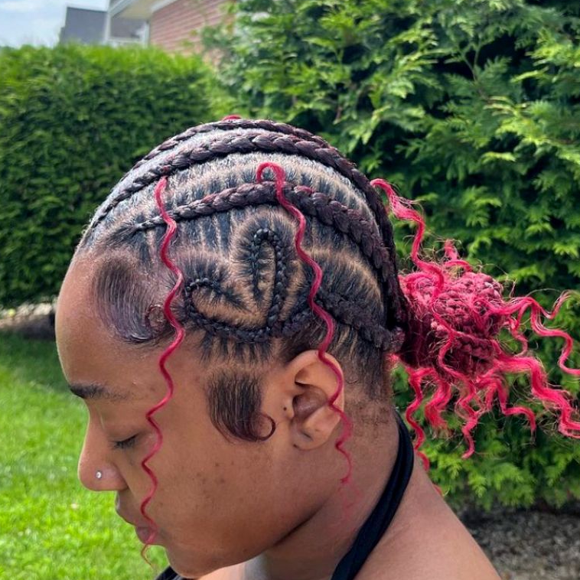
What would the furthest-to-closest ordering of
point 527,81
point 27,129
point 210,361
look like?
1. point 27,129
2. point 527,81
3. point 210,361

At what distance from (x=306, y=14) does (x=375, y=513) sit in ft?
9.86

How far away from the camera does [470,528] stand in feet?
14.6

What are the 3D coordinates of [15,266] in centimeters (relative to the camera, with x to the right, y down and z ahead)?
(-242, -21, 794)

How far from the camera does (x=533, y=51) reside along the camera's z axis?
335 centimetres

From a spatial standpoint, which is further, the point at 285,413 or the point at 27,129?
the point at 27,129

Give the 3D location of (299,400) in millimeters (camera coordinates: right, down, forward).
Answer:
(13, 152, 1244)

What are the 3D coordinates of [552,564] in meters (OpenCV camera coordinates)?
(1.20, 1.25, 4.15)

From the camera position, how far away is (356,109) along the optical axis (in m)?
3.66

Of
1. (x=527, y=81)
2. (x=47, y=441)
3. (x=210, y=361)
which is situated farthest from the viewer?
(x=47, y=441)

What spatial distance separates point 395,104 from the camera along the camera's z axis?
3.39 m

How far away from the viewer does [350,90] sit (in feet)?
12.0

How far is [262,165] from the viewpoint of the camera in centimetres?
124

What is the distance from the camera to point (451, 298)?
63.1 inches

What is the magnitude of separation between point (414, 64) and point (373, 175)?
1.57ft

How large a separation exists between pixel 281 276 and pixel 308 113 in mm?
2690

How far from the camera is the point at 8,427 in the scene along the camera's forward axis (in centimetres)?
610

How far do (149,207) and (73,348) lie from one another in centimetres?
22

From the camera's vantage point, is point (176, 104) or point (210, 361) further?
point (176, 104)

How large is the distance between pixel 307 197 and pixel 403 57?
237 centimetres

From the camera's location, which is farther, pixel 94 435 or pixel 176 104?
pixel 176 104

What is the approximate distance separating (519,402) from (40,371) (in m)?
5.68

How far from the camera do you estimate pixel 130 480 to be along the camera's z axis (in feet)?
4.24
